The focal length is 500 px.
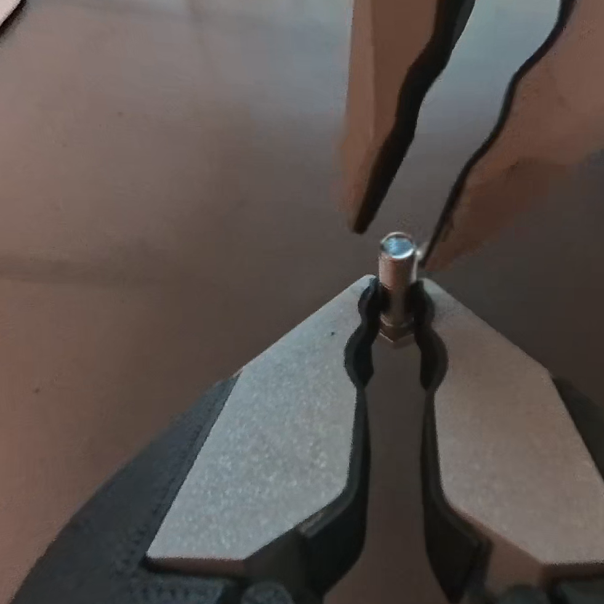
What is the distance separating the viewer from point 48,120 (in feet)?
0.801

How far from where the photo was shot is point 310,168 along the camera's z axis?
0.216 meters

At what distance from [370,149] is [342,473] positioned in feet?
0.225

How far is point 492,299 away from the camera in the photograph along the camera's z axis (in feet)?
0.580

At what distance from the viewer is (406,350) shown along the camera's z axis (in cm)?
17.3

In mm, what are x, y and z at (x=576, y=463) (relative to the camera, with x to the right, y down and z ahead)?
(43, 25, 69)

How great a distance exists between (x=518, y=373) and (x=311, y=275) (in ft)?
0.367

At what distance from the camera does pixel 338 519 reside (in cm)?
6.9

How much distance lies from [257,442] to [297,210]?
0.450ft

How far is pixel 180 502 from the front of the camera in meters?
0.075

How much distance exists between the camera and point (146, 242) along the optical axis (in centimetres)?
20.8

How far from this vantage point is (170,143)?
23.1 cm

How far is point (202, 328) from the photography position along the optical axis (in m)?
0.188

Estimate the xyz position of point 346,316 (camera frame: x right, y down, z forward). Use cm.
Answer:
(1.1, 0.4, 11.3)

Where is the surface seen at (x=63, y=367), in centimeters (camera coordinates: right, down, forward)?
(-7.9, 2.4, 18.9)
